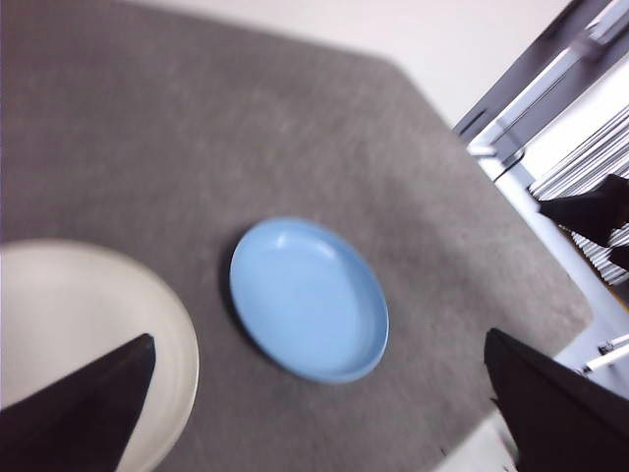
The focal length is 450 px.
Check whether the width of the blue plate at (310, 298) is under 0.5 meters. Yes.
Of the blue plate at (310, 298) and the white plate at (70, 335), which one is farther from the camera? The blue plate.
